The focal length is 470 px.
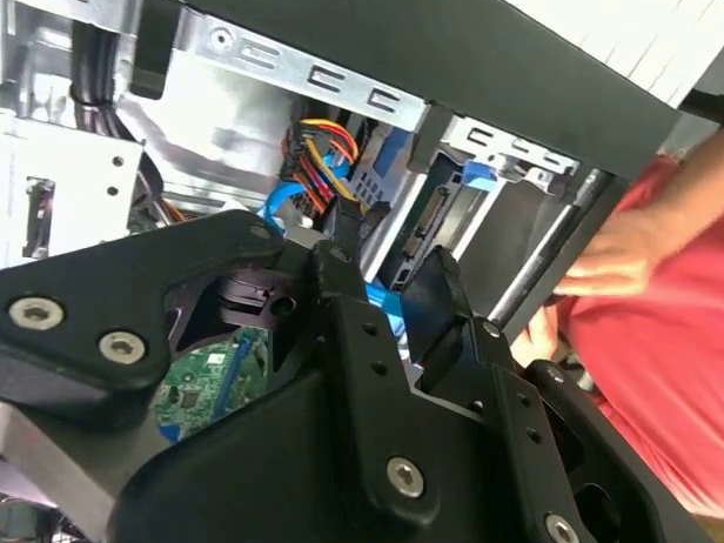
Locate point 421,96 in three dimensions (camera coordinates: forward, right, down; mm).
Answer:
(158, 20, -59)

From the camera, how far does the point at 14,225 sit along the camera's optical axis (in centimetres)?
13.7

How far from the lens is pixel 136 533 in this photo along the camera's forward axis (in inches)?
1.93

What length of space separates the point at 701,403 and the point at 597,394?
160 millimetres

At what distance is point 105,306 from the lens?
6.9 centimetres

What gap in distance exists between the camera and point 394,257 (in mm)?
235

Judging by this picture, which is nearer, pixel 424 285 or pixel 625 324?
pixel 424 285

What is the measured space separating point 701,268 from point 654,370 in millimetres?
164

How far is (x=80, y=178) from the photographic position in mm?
137

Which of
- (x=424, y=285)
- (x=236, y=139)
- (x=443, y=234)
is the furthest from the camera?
(x=236, y=139)

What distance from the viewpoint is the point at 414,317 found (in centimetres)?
14.9

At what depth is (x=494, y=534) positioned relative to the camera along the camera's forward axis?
68mm

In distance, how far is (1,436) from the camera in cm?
6.1

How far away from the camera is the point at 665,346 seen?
2.265 feet

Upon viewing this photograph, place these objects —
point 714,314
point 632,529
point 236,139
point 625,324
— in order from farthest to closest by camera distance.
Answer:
point 625,324 → point 714,314 → point 236,139 → point 632,529

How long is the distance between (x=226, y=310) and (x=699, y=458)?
800 millimetres

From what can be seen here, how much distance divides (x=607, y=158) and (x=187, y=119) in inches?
9.61

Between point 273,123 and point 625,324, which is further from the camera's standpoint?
point 625,324

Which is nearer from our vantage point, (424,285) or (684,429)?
(424,285)

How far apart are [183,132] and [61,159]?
0.182m

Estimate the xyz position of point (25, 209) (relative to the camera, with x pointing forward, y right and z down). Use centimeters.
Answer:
(13.6, -10.0, -1.8)

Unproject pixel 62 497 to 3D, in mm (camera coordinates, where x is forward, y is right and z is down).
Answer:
(60, -39, 30)
